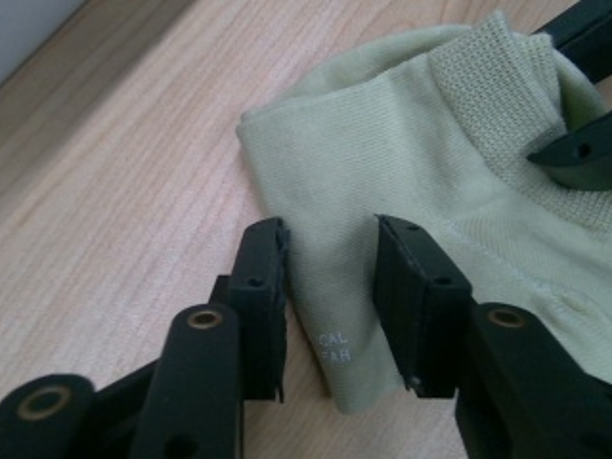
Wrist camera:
**Question:** what depth is the ribbed cuff near (496, 87) at
A rough figure will do.
**Answer:** 97 mm.

**Question:** Distance of the sock near (417, 173) from the lens? A rough figure will do.
**Answer:** 102 mm.

**Question:** What's the distance to the spot at pixel (343, 301) from the camera position? A rough figure will do.
**Answer:** 94 mm.

